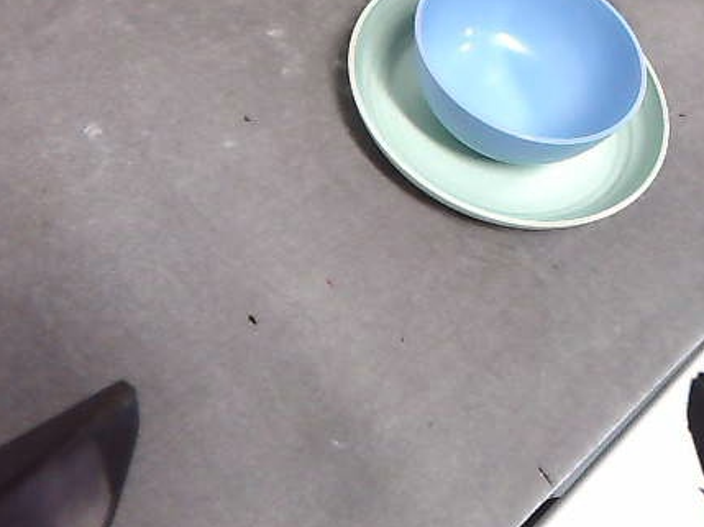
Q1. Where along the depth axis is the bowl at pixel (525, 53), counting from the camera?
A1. around 461 millimeters

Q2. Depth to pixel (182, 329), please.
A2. around 361 millimeters

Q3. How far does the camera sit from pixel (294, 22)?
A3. around 460 millimeters

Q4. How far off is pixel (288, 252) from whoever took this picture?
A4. around 386 millimeters

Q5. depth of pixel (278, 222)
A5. around 394 millimeters

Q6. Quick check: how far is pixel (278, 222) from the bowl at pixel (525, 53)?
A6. around 198 millimeters

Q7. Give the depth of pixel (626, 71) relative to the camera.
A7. around 413 millimeters

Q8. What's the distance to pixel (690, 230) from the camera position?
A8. around 435 millimeters

